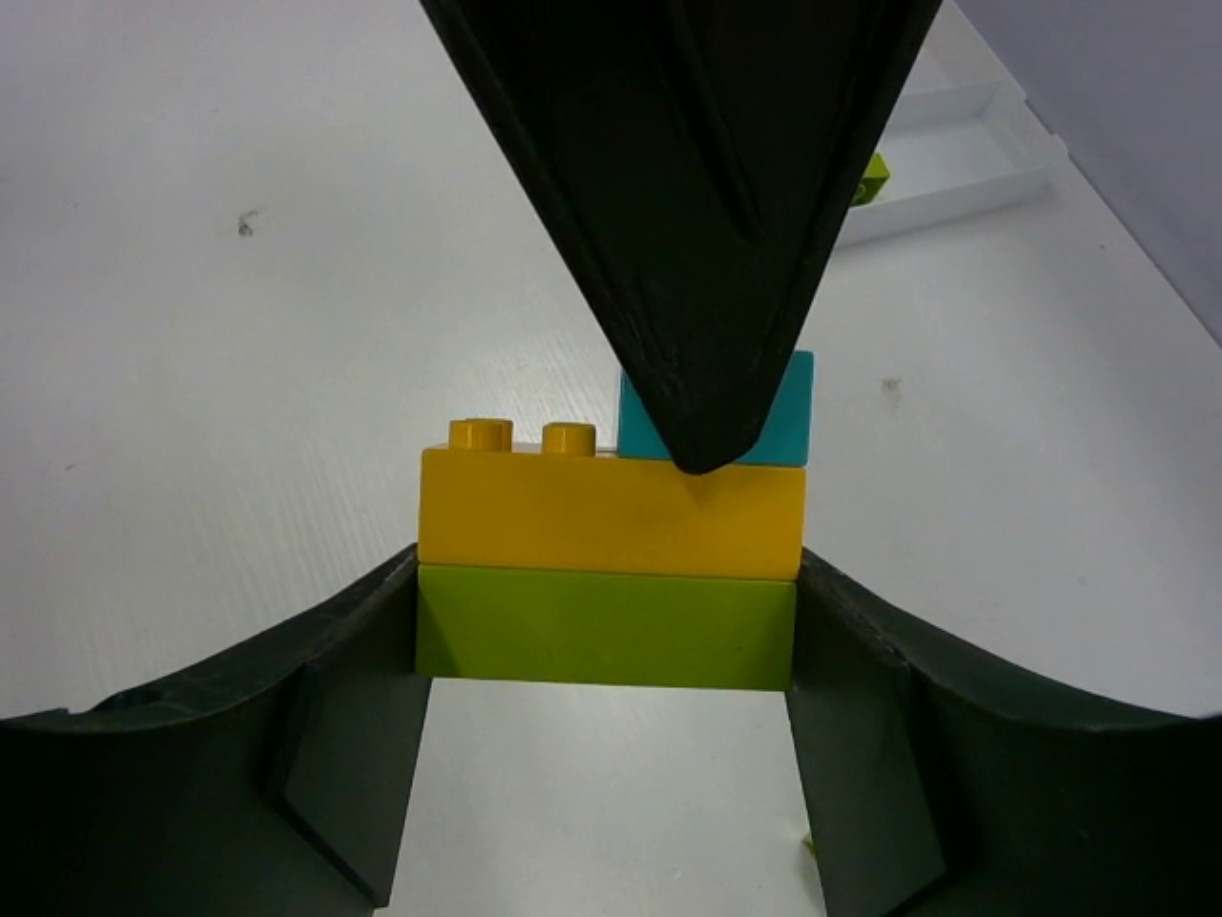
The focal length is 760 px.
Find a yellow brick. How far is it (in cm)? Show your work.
Pixel: (499, 507)
Edge pixels: (420, 501), (801, 520)
Size in the image = √((801 - 420)² + (520 - 501)²) = 381 px
True size ≈ 6.2 cm
Distance = focal length × true size / size in the image = 760 × 6.2 / 381 = 12.4 cm
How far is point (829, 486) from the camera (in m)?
0.386
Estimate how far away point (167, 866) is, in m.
0.061
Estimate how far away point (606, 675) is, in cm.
12.4
